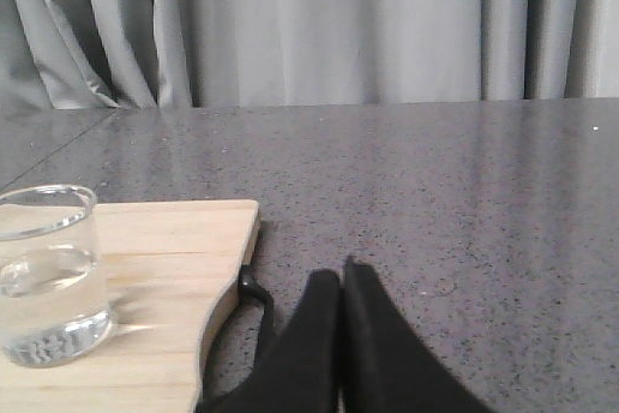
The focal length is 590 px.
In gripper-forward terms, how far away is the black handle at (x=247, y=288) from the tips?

Roughly 16.0 centimetres.

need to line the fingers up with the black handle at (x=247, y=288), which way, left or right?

Left.

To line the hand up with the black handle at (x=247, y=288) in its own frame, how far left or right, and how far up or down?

Left: 4.8 centimetres / down: 10.2 centimetres.

